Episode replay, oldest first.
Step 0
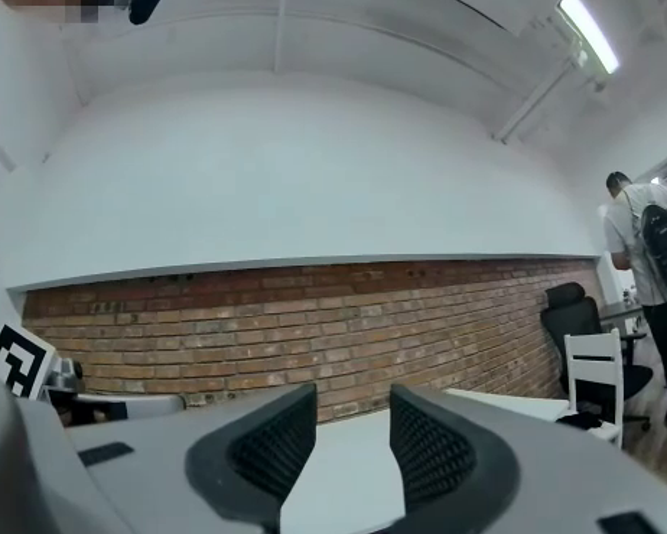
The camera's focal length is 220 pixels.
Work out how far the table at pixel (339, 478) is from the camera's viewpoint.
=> 14.7 inches.
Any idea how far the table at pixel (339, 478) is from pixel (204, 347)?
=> 27.7 inches.
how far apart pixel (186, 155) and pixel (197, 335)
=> 34.8 inches.
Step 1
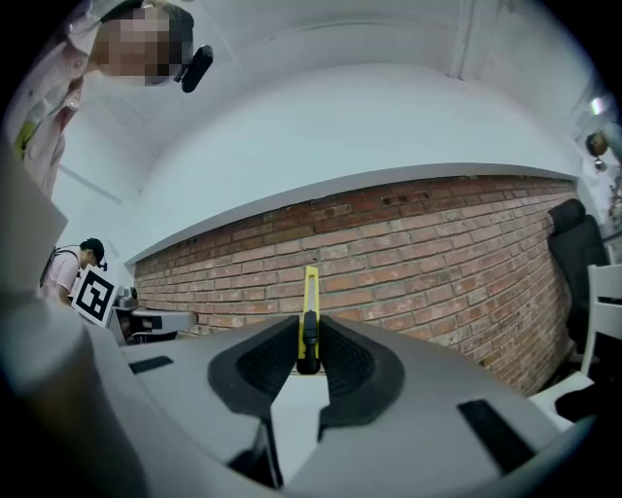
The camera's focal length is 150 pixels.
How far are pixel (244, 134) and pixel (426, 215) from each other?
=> 42.3 inches.
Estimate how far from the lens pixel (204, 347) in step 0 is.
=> 31.3 inches.
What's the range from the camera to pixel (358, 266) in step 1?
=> 20.4 inches.
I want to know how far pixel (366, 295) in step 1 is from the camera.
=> 18.9 inches.
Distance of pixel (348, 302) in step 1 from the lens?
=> 19.2 inches.
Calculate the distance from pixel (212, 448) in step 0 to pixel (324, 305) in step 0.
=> 36.0 inches.
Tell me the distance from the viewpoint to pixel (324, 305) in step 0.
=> 37.7 inches.
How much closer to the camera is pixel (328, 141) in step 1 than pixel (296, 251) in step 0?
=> 13.0 inches.
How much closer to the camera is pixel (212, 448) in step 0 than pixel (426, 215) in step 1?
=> 17.8 inches.
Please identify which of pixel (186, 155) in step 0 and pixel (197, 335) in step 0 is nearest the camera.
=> Pixel (197, 335) in step 0.
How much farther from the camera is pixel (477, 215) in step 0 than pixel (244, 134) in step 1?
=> 18.1 inches.
